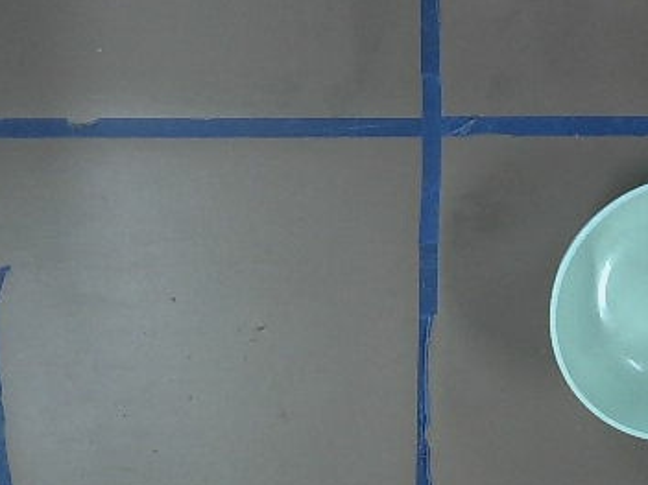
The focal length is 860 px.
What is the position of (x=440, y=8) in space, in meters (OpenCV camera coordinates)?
(0.059, -0.118, 0.440)

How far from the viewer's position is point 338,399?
0.480 meters

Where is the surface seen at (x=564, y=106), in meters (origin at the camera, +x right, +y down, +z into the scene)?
(0.124, -0.071, 0.443)

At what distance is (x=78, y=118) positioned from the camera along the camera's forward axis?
18.35 inches

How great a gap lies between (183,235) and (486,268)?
16.4 cm

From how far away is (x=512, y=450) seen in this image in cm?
47.7

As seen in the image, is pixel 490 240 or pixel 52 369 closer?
pixel 490 240

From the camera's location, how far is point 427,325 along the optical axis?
469 mm

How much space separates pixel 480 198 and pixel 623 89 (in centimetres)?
9.2

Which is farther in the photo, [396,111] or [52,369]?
[52,369]

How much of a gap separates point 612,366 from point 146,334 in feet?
0.835

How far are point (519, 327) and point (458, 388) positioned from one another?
1.91 inches

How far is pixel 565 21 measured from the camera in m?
0.436

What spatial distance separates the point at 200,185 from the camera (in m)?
0.466

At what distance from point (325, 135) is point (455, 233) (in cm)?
8.6

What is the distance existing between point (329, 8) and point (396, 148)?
78 millimetres

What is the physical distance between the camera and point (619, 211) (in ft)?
1.424

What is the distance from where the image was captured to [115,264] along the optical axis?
0.478m

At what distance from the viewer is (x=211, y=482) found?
0.495 m

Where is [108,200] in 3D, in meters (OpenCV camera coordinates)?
(-0.114, -0.022, 0.472)
